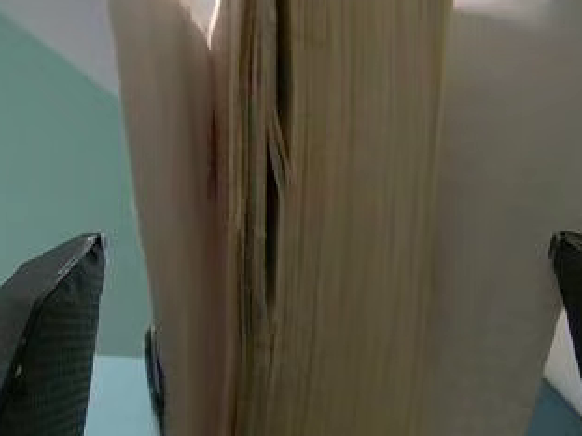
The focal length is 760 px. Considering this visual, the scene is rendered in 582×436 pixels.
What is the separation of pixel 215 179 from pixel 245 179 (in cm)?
1.0

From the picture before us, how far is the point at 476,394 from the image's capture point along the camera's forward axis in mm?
123

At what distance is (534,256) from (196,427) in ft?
0.195

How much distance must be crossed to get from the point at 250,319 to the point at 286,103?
2.7 centimetres

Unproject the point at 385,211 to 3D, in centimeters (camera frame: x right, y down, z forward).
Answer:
(1.2, -0.1, 10.0)

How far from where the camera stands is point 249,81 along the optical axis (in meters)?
0.097

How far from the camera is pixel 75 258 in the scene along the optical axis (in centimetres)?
9.3

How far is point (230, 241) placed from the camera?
9.7 centimetres

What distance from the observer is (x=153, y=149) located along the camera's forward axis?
97 mm

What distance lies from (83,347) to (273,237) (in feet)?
0.087

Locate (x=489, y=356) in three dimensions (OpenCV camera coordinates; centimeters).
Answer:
(3.1, 2.1, 12.0)

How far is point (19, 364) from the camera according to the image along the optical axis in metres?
0.076

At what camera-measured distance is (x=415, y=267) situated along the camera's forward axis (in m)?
0.104

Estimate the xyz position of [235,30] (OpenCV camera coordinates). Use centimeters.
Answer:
(-0.7, -2.5, 9.9)

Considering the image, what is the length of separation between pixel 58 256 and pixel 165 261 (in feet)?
0.044

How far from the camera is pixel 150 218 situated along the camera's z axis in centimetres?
9.7

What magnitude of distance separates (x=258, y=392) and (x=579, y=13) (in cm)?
8.6

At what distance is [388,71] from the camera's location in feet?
0.322
